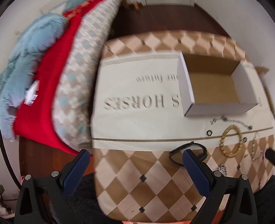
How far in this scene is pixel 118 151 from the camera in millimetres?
234

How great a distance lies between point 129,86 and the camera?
10.93 inches

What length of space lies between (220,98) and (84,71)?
0.424 metres

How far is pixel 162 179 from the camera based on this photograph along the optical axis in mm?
198

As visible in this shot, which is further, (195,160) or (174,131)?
(174,131)

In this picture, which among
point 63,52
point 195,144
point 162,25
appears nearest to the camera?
point 195,144

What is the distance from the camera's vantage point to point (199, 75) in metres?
0.250

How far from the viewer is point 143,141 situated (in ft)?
0.756

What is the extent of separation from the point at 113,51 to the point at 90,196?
442 millimetres

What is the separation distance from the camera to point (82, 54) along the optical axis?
35.7 centimetres

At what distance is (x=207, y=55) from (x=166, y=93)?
13.5 cm

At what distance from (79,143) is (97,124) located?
125mm

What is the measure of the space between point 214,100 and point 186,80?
0.366 feet

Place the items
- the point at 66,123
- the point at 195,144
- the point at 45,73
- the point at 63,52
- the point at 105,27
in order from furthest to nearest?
the point at 105,27 > the point at 63,52 > the point at 45,73 > the point at 66,123 > the point at 195,144

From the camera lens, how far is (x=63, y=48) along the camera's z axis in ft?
1.127

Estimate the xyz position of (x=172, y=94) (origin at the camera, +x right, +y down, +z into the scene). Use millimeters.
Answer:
(80, -40, 250)

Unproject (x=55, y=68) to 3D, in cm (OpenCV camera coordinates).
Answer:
(-29.8, -16.5, 30.6)

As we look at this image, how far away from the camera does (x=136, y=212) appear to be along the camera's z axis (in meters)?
0.181

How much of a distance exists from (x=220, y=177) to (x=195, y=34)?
0.442 meters

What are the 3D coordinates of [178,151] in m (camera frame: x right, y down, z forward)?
(0.085, 0.080, 0.210)

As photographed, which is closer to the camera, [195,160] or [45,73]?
[195,160]

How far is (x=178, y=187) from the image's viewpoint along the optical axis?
18.6 cm

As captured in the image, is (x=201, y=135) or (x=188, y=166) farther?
(x=201, y=135)
